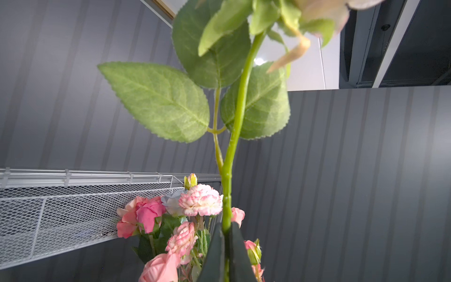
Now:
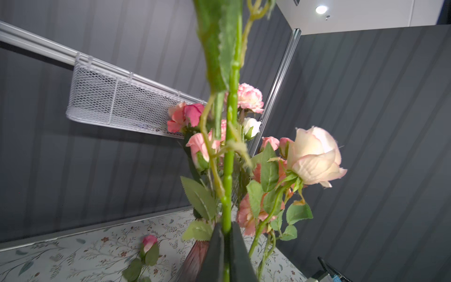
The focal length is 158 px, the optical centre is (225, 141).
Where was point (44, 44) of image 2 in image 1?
out of view
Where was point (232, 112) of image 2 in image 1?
moved
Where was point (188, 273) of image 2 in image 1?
out of view
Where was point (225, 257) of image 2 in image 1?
on the gripper
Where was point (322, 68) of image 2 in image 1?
hidden
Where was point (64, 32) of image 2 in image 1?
out of view
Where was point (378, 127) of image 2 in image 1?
[323, 172]
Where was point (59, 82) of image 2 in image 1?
out of view
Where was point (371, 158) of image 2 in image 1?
[326, 201]
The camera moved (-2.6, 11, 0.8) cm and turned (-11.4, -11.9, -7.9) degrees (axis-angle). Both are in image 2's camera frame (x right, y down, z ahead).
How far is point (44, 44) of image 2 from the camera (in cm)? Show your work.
In image 1: out of view, so can't triangulate
Depth by eye: about 32.4 cm
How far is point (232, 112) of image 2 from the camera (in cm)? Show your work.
In image 1: it moved, so can't triangulate
Depth by eye: about 7.2 cm
